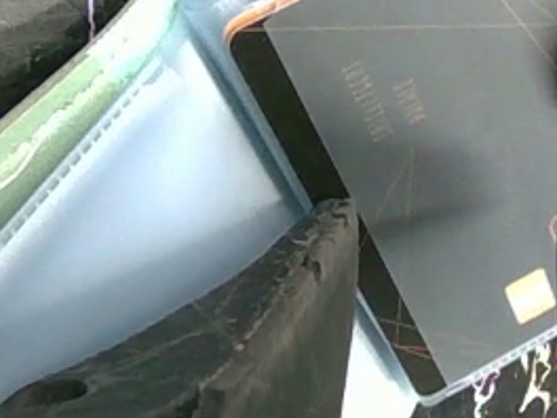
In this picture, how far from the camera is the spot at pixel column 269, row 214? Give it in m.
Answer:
0.145 m.
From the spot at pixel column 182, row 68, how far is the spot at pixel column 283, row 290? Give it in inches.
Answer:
1.5 in.
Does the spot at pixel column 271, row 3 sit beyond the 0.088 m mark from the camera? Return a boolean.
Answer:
True
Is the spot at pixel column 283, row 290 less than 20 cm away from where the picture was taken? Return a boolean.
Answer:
True
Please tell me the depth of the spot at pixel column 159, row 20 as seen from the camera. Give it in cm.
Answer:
13.1 cm.
